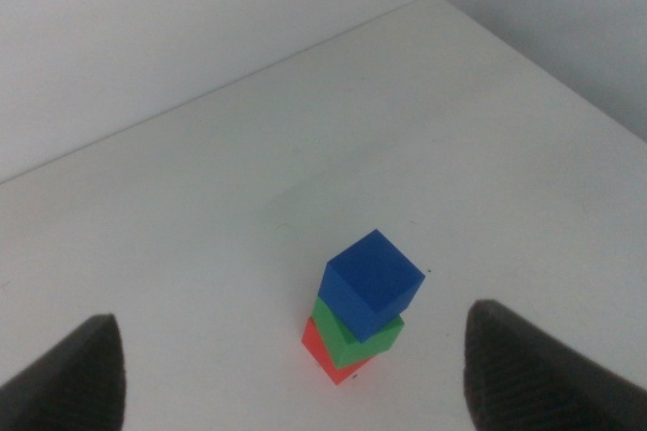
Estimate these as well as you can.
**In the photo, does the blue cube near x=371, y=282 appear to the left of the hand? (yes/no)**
No.

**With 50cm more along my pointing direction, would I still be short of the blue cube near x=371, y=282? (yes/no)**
No.

